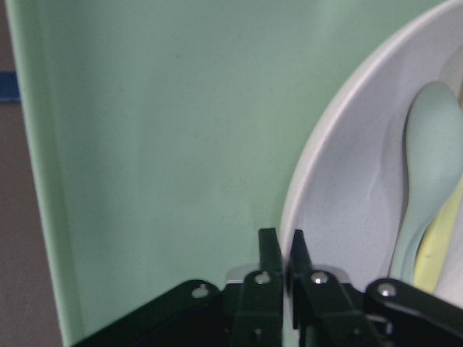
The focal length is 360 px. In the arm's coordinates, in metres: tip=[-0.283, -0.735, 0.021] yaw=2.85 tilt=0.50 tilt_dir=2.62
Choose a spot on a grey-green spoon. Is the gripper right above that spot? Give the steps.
Grey-green spoon: pixel (436, 130)
Going straight down, the gripper lands at: (264, 235)
Error right in the image ≈ 0.085 m
Error up in the image ≈ 0.045 m
Image right, in the arm's axes = (cos(yaw), sin(yaw)) = (cos(2.85), sin(2.85)) = (-0.958, 0.287)
Image up, in the arm's axes = (-sin(yaw), cos(yaw)) = (-0.287, -0.958)
Move = error right × image right + error up × image up = 0.085 × (-0.958, 0.287) + 0.045 × (-0.287, -0.958) = (-0.094, -0.019) m
New position = tip + move = (-0.283, -0.735) + (-0.094, -0.019) = (-0.377, -0.754) m
Distance to move = √((-0.094)² + (-0.019)²) = 0.096 m
Lined up (within 0.02 m)? 0.096 ≥ 0.02, so no
